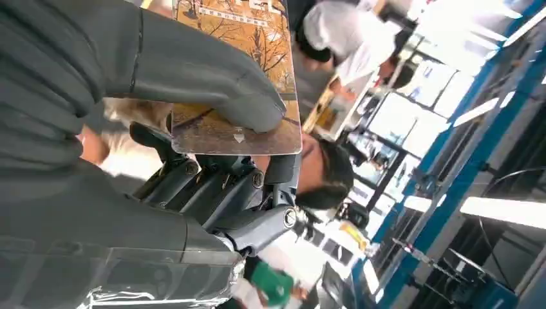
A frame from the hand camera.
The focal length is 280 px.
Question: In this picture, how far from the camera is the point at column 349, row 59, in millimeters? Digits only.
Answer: 1922

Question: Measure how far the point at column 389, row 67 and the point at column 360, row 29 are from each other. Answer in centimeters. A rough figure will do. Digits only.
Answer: 32

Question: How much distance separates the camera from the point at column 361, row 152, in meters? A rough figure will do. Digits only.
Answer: 4.22

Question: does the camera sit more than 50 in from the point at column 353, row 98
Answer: yes

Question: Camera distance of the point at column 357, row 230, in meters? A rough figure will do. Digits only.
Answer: 1.90

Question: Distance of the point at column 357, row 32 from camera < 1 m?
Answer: no

